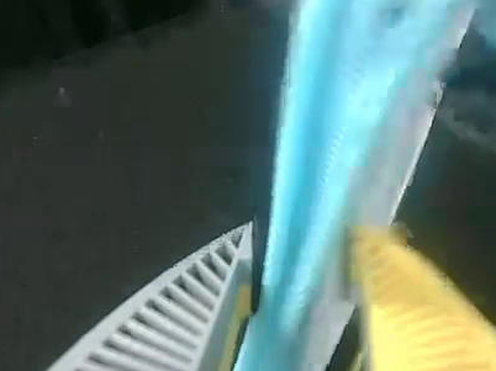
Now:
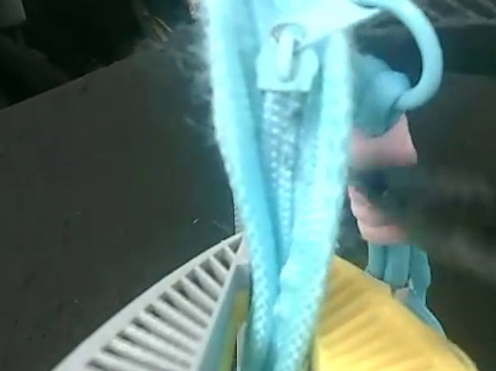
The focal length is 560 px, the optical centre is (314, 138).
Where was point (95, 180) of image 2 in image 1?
[170, 154]
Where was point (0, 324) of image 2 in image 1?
[77, 282]
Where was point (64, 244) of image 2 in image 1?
[139, 212]
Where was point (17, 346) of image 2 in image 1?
[92, 305]
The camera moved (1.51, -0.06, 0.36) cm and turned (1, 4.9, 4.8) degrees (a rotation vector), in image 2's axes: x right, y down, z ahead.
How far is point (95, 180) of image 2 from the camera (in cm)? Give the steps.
Same point in image 1: (170, 154)
Lens distortion: small
Corrected for the turn = (170, 154) rotated by (-1, -4.9, -4.8) degrees = (120, 179)
Parallax in x = 120 - 95 = 25 px
Pixels from centre = 120 - 314 = -194 px
Depth = (focal length * move right - pixels from centre * move ahead) / parallax = (560 * 1.51 - (-194) * 0.36) / 25 = (845.6 - (-69.84)) / 25 = 915.44 / 25 = 36.6 cm
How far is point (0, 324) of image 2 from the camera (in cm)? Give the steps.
Same point in image 1: (77, 282)
Lens distortion: small
Corrected for the turn = (77, 282) rotated by (-1, -4.9, -4.8) degrees = (31, 321)
Parallax in x = 31 - 0 = 31 px
Pixels from centre = 31 - 314 = -283 px
Depth = (focal length * move right - pixels from centre * move ahead) / parallax = (560 * 1.51 - (-283) * 0.36) / 31 = (845.6 - (-101.88)) / 31 = 947.48 / 31 = 30.6 cm
